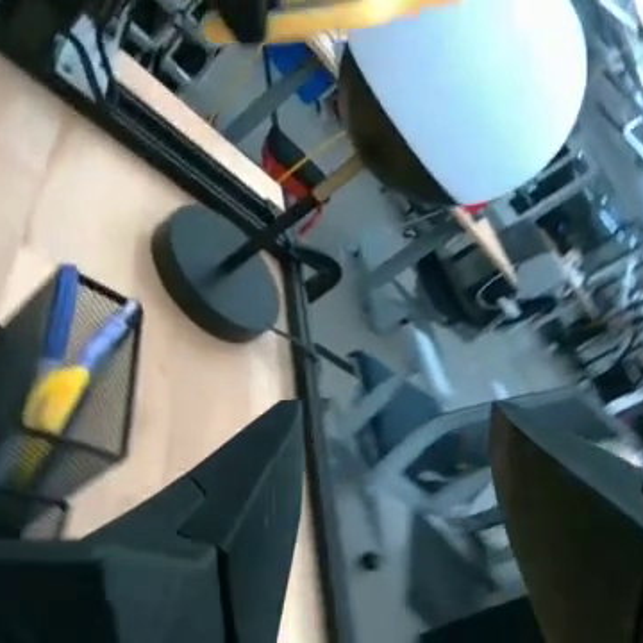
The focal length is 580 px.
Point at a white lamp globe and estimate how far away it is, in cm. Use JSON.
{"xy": [470, 70], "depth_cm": 41.2}
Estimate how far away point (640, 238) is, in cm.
467.9
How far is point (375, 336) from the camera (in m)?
3.148
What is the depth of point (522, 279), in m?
3.335
